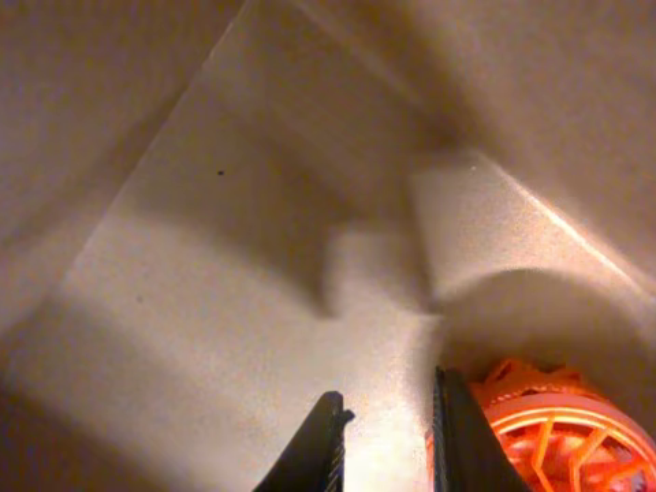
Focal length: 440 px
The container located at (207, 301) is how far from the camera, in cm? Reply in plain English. Roughly 12.1 cm.
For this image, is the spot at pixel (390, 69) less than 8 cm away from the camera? no
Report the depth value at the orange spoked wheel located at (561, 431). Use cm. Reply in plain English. Close to 9.9 cm.
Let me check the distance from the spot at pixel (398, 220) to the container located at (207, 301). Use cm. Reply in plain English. Looks like 5.5 cm.
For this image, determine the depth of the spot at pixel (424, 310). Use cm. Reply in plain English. I'd say 11.4 cm.
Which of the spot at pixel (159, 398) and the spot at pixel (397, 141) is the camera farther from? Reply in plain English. Probably the spot at pixel (159, 398).
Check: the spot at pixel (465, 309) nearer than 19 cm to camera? yes
